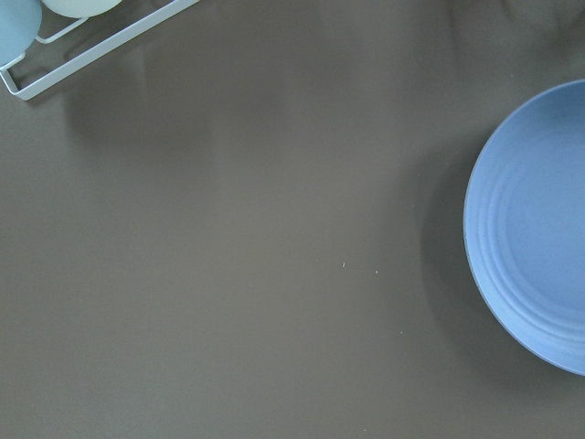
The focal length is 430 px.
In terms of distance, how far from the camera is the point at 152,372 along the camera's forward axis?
33.6 cm

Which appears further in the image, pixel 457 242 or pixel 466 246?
pixel 457 242

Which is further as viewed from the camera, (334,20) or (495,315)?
(334,20)

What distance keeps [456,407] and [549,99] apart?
0.249 m

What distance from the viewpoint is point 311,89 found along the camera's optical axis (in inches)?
13.66

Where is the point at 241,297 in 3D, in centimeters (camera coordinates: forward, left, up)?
(33.9, 4.1, -6.0)

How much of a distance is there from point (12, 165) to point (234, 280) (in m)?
0.203

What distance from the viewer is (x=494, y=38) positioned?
0.349 metres

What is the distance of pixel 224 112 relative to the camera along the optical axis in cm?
34.6

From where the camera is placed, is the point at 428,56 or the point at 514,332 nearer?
the point at 514,332

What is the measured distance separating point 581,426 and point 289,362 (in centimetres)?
23.7

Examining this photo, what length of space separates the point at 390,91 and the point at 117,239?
0.251 m

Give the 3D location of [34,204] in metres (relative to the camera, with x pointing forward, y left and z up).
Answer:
(0.343, 0.209, 0.014)

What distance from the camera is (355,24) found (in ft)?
1.146

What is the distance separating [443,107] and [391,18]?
8.5 cm

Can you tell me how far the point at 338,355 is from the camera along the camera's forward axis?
0.336 meters

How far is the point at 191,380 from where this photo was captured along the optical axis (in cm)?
33.5

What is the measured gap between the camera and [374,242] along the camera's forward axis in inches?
13.42

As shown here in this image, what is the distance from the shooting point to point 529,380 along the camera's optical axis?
33.6 cm

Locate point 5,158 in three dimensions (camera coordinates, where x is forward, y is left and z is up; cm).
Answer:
(34.5, 23.4, 5.2)

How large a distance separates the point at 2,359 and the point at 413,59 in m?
0.410
